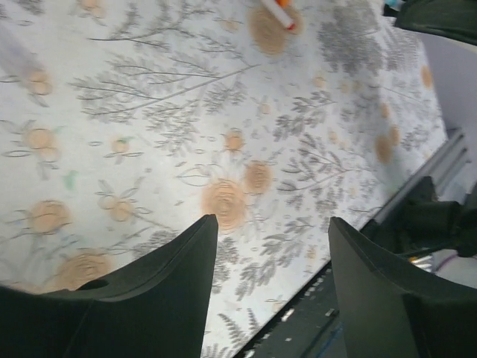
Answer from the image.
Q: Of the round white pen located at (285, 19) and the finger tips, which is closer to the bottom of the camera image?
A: The finger tips
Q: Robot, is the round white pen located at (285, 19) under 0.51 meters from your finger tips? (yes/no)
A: Yes
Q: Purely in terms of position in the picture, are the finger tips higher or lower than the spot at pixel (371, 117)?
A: Lower
